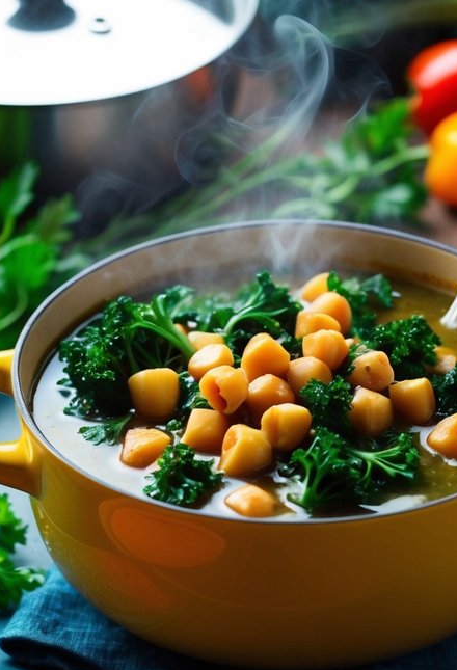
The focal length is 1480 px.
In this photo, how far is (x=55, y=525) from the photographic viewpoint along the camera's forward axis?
1718mm

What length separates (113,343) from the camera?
181 centimetres

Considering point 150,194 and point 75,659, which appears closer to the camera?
point 75,659

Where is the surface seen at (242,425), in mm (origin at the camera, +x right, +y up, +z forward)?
(16, -104, 1730)

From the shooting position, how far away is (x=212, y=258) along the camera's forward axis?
2.09 meters

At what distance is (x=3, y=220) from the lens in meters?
2.70

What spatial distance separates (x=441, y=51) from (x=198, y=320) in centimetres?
134

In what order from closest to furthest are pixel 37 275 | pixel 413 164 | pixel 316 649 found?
pixel 316 649
pixel 37 275
pixel 413 164

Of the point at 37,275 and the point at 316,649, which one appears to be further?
the point at 37,275

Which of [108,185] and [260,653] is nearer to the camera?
[260,653]

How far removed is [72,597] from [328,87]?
1.65m

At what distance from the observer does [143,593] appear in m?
1.67

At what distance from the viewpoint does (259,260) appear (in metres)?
2.12

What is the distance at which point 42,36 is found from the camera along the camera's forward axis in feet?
9.08

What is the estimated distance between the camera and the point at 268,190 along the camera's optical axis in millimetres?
2852

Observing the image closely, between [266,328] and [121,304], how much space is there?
190 mm

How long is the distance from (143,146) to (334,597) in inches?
51.2

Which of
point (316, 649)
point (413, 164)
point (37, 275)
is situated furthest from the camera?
point (413, 164)

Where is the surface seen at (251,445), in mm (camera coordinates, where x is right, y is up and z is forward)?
(27, -124, 1684)

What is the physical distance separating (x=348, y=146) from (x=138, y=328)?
1.11m

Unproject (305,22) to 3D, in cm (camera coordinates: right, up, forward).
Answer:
(16, 66, 308)

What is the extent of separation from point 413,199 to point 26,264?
77 centimetres

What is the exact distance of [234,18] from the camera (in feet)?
9.44
